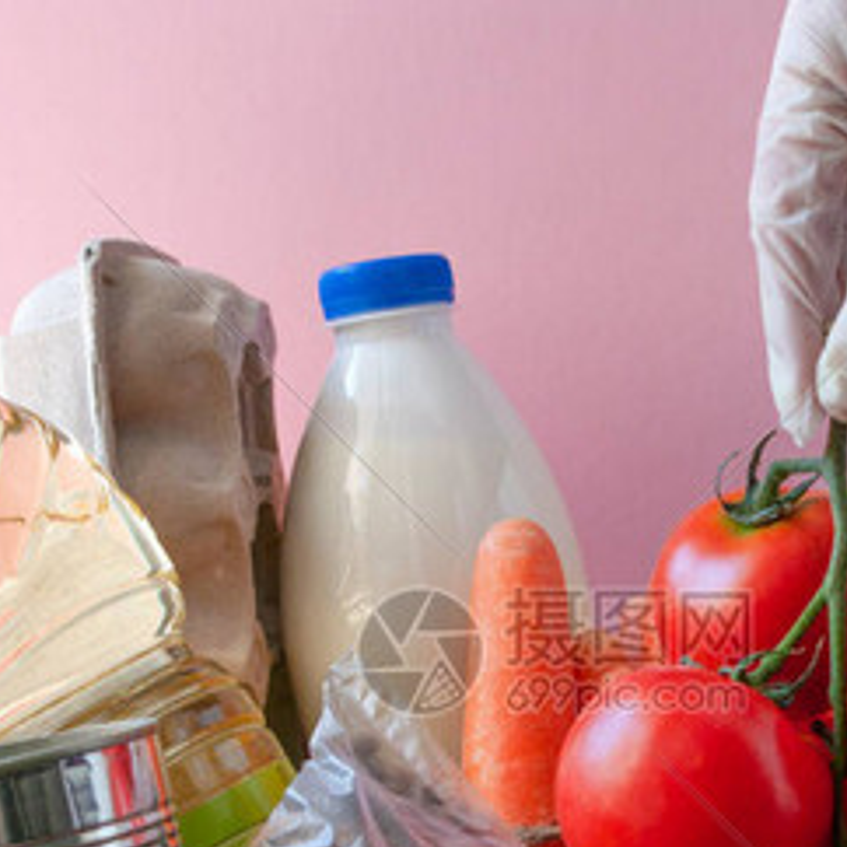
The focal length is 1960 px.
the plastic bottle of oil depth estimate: 60.7 cm
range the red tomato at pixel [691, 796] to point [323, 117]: 38.8 cm
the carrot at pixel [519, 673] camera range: 61.1 cm
